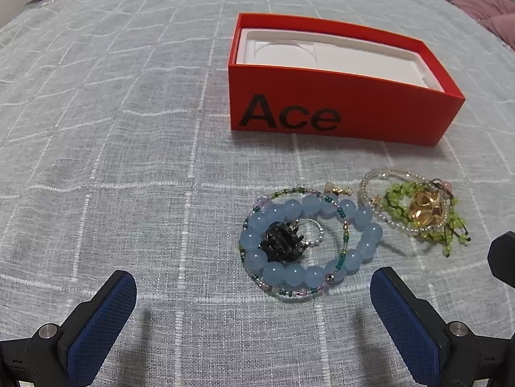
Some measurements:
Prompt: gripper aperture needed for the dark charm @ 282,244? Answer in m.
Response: Approximately 0.021 meters.

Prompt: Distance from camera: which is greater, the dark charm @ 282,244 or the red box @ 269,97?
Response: Probably the red box.

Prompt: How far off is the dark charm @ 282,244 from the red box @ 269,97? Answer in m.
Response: Close to 0.104 meters.

